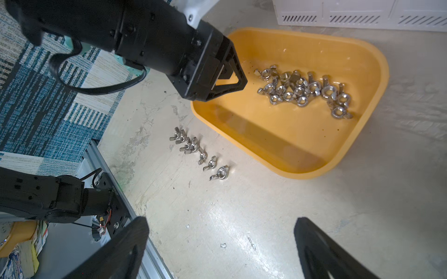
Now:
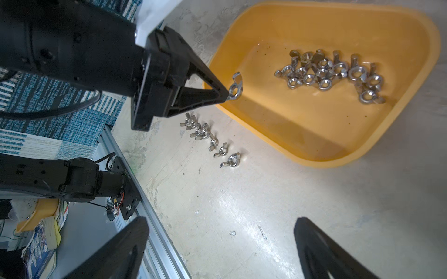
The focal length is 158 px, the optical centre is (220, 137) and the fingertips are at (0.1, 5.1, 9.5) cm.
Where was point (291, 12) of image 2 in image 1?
[270, 38]
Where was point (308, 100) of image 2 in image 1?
[288, 116]
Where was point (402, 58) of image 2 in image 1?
[364, 79]
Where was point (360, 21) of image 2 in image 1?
[328, 49]
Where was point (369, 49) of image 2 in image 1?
[337, 71]
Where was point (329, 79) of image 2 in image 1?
[305, 96]
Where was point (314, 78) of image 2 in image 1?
[292, 95]
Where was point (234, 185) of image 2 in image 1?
[223, 197]
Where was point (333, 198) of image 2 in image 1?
[314, 205]
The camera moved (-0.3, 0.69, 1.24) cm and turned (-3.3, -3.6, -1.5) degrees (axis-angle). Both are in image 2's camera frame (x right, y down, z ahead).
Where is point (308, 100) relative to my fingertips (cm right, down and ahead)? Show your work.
In image 1: (288, 116)
Lens distortion: small
With the camera's turn undone = (288, 116) rotated by (3.3, 3.6, 1.5) degrees = (301, 108)
Shift in y = 108 - 100 = 8 px, too small to triangulate
Depth ≈ 23.5 cm
Right of the camera ≈ 13.1 cm
Down from the camera ≈ -5.1 cm
Offset = (right, down, depth) - fingertips = (13.1, -5.1, 23.5) - (0.1, 5.1, 9.5) = (13.0, -10.2, 14.0) cm
Between the fingers? no
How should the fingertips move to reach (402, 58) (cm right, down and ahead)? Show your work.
In image 1: (364, 79)
Lens distortion: small, but non-square pixels can throw off triangulation
Depth ≈ 17.8 cm
Right of the camera ≈ 20.7 cm
Down from the camera ≈ -8.4 cm
Offset = (right, down, depth) - fingertips = (20.7, -8.4, 17.8) - (0.1, 5.1, 9.5) = (20.6, -13.5, 8.3) cm
Between the fingers? no
